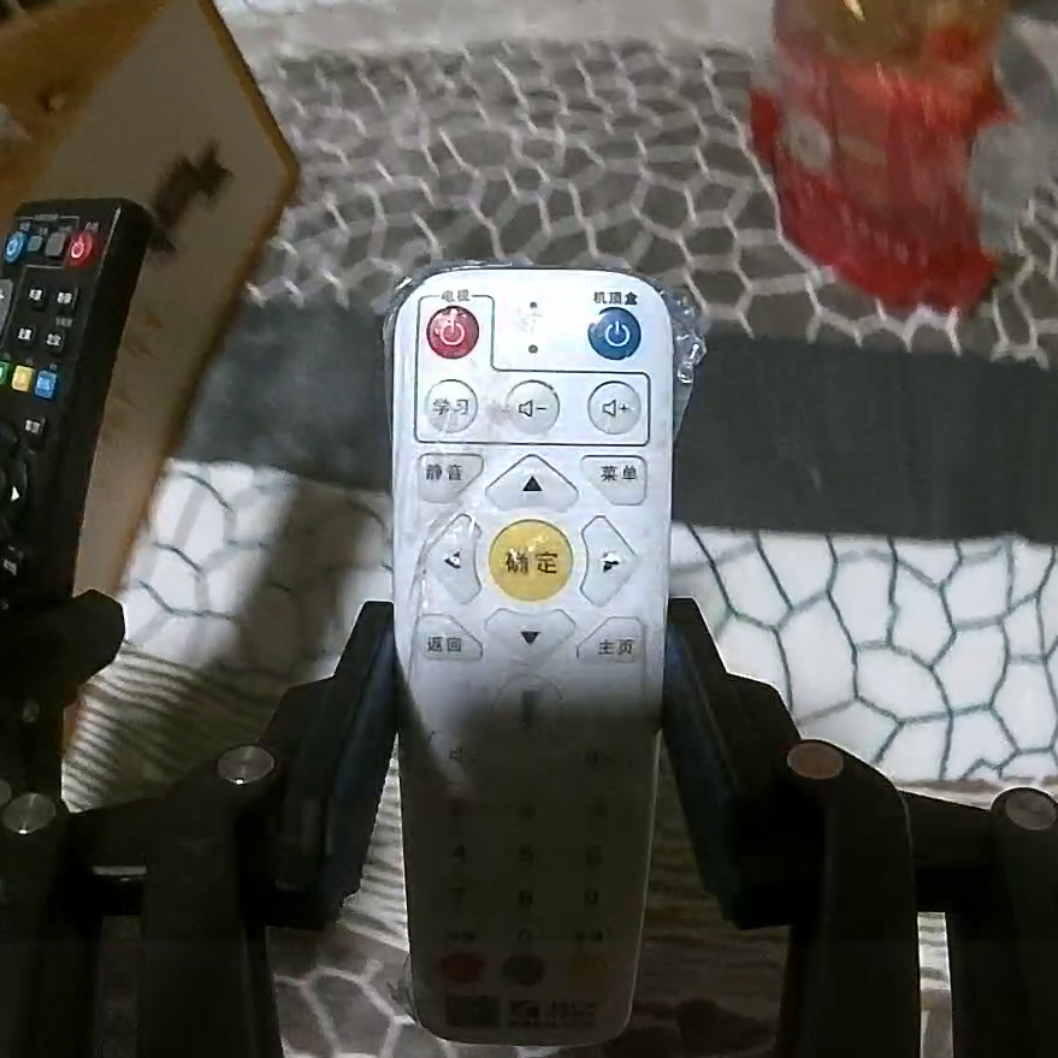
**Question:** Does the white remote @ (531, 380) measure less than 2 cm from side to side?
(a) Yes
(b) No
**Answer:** (b)

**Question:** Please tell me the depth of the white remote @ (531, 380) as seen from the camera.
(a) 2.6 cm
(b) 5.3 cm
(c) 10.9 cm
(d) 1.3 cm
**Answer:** (c)

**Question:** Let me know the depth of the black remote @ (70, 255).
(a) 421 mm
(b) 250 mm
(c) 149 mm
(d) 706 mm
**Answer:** (c)

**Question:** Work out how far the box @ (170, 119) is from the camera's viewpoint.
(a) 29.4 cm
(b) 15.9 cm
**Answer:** (a)

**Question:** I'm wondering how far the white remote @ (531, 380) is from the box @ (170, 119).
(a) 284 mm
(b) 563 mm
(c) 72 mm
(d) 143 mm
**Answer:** (a)

